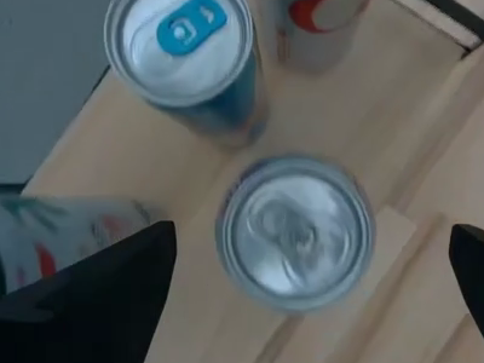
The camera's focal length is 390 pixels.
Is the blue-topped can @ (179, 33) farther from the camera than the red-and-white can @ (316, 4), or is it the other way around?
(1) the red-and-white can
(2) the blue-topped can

1

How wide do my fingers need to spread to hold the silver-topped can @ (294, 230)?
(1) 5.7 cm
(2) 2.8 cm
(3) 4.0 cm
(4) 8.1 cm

1

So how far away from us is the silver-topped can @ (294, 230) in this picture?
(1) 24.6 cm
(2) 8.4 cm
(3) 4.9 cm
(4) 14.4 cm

4

